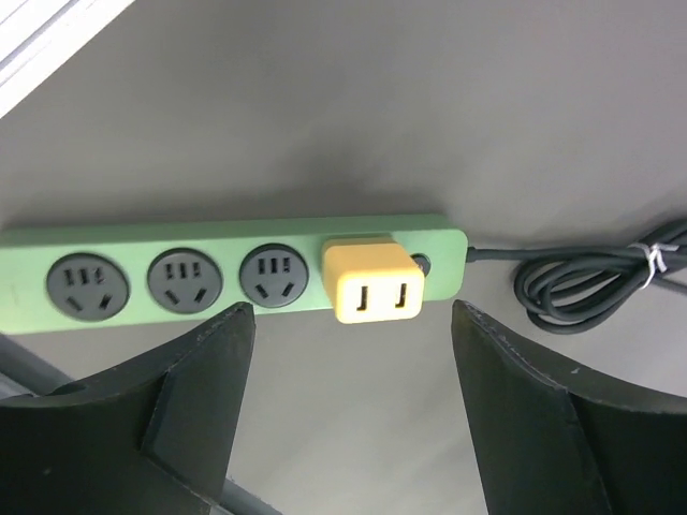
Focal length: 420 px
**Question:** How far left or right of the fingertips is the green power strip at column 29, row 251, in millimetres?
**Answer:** 148 millimetres left

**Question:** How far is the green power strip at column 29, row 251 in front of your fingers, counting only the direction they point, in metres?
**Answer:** approximately 0.042 metres

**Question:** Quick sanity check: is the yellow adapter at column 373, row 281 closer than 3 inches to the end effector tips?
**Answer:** yes

